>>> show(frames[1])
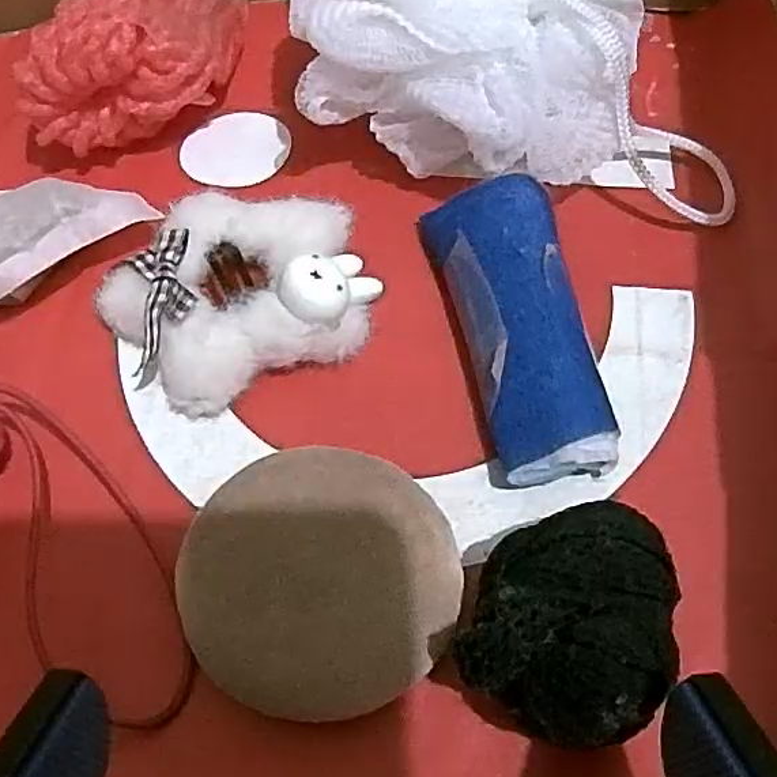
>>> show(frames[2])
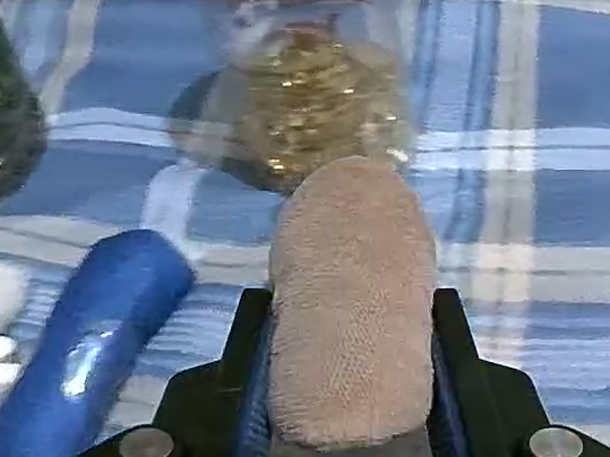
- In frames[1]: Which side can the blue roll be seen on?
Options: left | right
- right
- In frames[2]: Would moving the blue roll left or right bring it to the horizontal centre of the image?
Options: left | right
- right
